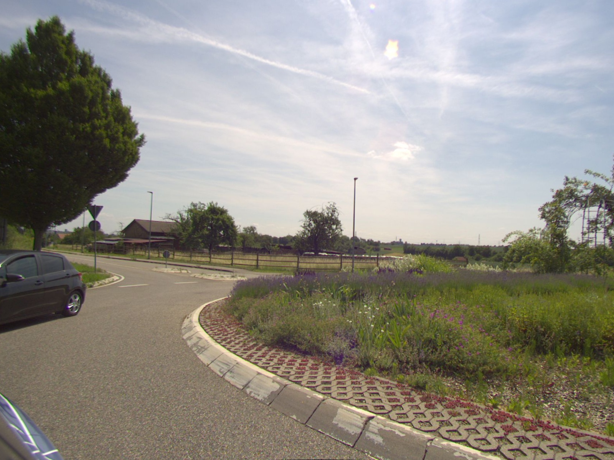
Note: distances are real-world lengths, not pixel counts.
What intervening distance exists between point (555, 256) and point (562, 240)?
875 millimetres

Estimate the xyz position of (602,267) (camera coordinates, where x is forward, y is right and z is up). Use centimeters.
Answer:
(956, 762, -94)

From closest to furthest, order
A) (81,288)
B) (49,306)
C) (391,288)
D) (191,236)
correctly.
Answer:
1. (391,288)
2. (49,306)
3. (81,288)
4. (191,236)

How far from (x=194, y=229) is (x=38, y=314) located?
4978cm

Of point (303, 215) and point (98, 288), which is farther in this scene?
point (303, 215)

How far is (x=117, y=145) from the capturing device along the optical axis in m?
17.1

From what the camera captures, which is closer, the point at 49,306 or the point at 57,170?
the point at 49,306

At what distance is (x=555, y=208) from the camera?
1101cm

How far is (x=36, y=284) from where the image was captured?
7.68 metres

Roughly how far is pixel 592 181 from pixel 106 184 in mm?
19566

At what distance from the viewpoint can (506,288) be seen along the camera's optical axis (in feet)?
20.2

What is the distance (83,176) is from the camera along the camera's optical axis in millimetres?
16805

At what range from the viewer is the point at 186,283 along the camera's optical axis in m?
20.2

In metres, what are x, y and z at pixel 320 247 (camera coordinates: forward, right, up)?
(54.01, 1.92, -2.40)

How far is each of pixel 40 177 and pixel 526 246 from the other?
1766cm

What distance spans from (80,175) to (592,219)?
1868cm

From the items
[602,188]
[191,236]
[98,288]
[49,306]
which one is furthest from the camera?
[191,236]

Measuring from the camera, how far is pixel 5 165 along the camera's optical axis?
15432mm

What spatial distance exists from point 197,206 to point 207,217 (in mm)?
9525

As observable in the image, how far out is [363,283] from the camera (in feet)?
23.9

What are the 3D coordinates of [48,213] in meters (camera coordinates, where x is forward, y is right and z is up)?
(16.68, -10.92, 0.66)

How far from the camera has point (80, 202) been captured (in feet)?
56.8

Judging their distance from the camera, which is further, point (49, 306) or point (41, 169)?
point (41, 169)
